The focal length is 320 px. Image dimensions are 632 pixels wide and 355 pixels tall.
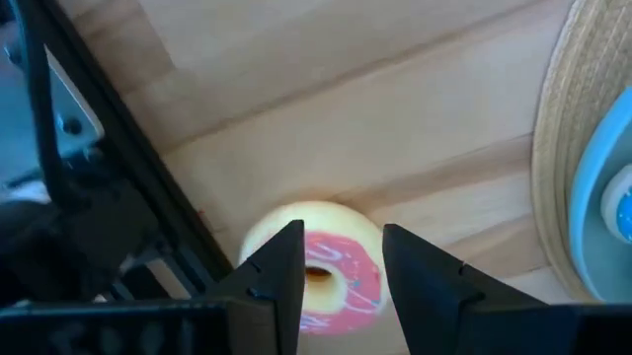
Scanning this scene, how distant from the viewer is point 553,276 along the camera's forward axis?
18.4 cm

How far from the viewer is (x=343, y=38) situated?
0.442 feet

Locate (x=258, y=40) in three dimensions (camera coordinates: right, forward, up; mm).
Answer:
(-26, 138, 61)

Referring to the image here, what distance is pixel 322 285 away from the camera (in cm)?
16.8

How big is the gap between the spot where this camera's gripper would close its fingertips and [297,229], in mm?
21

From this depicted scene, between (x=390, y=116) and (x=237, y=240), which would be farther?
(x=237, y=240)

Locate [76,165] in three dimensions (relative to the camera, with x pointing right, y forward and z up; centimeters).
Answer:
(-11.0, 14.4, 0.7)

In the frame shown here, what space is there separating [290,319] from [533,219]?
150 mm

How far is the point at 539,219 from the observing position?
16.5cm

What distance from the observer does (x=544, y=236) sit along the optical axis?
0.169 meters

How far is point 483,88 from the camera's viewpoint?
140mm

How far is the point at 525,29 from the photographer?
128mm

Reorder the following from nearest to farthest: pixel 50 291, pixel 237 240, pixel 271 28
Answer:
1. pixel 50 291
2. pixel 271 28
3. pixel 237 240

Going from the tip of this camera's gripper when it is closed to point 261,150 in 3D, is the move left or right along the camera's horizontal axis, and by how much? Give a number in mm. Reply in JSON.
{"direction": "left", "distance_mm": 39}

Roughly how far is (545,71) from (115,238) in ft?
0.637

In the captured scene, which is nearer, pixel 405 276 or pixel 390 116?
pixel 405 276

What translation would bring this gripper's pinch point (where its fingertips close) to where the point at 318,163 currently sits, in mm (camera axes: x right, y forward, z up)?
(-10, 52, 28)

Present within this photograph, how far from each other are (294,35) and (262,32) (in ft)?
0.046

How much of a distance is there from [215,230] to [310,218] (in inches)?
2.57

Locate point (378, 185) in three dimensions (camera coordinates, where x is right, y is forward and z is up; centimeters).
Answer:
(3.1, 16.5, -0.3)

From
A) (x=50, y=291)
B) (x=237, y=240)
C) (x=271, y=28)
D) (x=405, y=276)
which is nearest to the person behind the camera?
(x=405, y=276)

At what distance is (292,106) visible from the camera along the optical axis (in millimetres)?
150

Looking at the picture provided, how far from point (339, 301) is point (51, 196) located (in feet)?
0.438

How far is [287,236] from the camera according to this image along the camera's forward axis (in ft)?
0.298

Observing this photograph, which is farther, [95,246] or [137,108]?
[137,108]

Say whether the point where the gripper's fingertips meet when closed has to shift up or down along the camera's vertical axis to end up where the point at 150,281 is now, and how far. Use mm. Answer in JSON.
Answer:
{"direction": "down", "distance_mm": 43}

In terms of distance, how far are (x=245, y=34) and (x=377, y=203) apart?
0.340 ft
